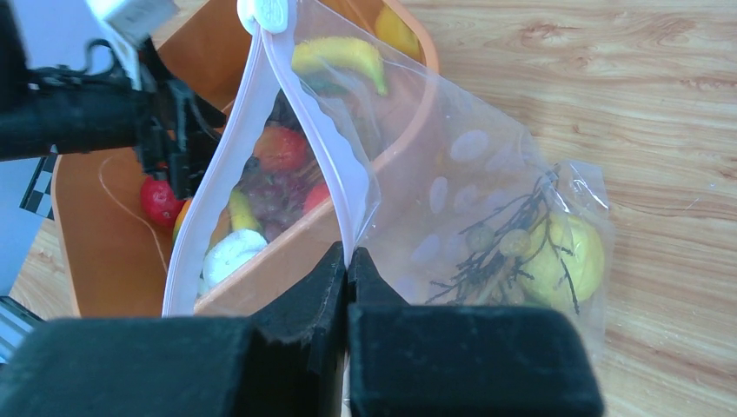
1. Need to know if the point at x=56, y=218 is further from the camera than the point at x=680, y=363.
Yes.
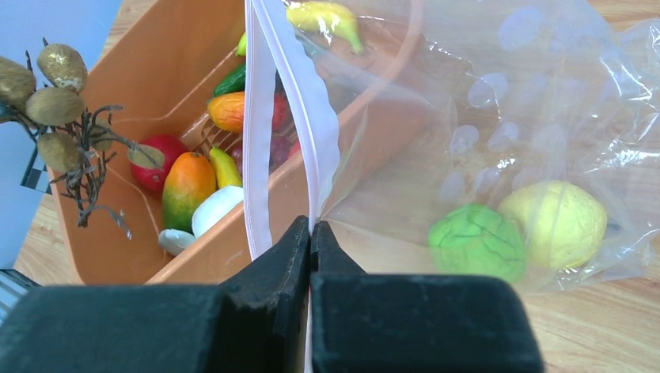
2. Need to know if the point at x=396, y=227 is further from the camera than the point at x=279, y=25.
Yes.
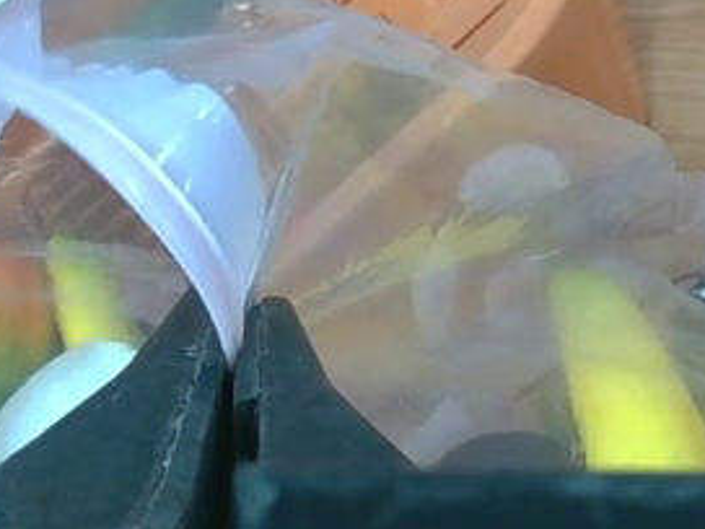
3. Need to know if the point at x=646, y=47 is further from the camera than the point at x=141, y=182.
Yes.
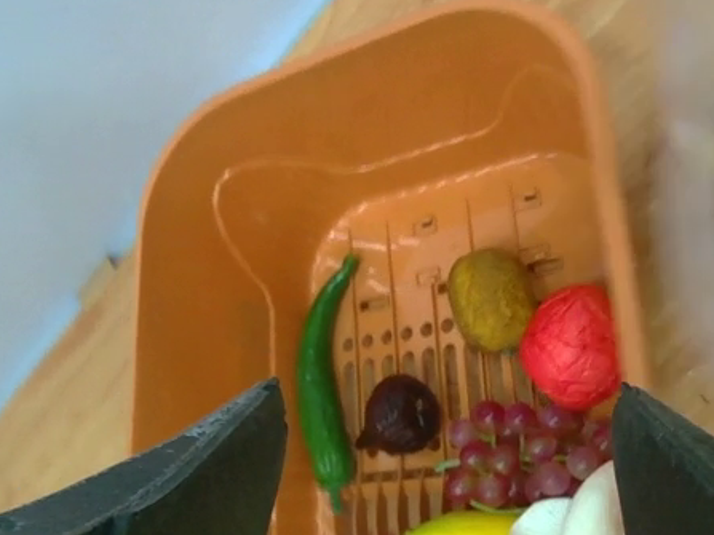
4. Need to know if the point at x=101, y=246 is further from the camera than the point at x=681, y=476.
Yes.
